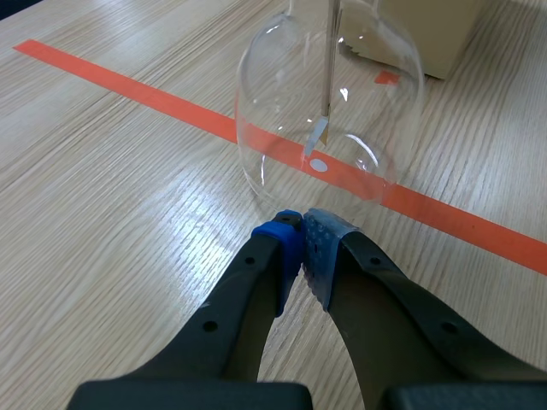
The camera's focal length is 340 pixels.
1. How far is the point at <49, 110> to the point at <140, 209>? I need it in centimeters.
Approximately 13.1 cm.
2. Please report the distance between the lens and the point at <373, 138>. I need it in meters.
Maybe 0.228 m.
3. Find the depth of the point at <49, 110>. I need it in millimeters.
I'd say 253 mm.
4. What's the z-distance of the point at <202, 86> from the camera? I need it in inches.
Close to 10.4 in.
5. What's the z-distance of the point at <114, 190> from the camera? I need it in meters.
Around 0.208 m.
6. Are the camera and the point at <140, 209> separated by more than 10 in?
no
